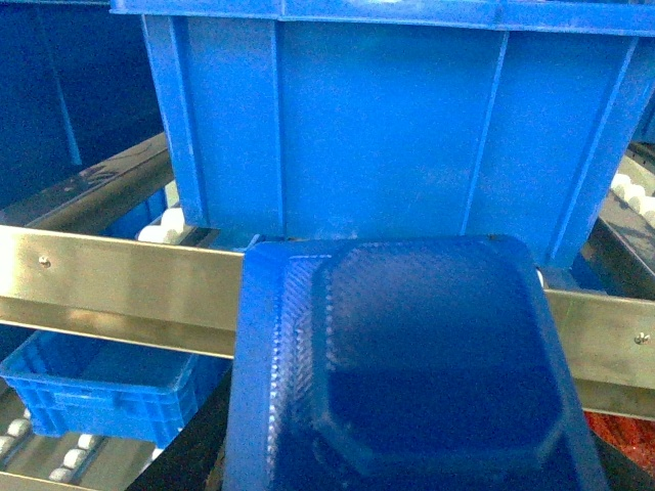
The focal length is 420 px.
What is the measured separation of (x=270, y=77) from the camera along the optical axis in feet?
0.858

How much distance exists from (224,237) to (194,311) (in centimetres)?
7.3

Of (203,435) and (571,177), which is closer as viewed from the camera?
(203,435)

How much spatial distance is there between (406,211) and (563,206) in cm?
10.4

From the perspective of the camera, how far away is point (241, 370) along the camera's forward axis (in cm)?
6.5

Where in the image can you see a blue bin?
(102, 383)

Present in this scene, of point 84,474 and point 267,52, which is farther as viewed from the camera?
point 84,474

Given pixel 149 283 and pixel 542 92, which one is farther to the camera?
pixel 149 283

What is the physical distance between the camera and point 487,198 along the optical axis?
28.2cm

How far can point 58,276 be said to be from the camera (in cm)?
30.3

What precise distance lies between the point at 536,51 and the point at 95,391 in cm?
78.1

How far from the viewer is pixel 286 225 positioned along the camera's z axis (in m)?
0.320

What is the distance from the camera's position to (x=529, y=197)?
0.278 m

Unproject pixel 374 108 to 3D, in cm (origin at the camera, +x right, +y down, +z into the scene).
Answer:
(2.3, -9.3, 26.1)

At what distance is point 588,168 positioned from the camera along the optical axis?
262 millimetres

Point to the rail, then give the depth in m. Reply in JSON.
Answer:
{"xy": [112, 281], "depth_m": 0.303}

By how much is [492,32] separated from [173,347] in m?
0.305

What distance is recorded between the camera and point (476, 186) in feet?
0.914

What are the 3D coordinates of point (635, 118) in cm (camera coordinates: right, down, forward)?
(17.6, -8.2, 24.4)
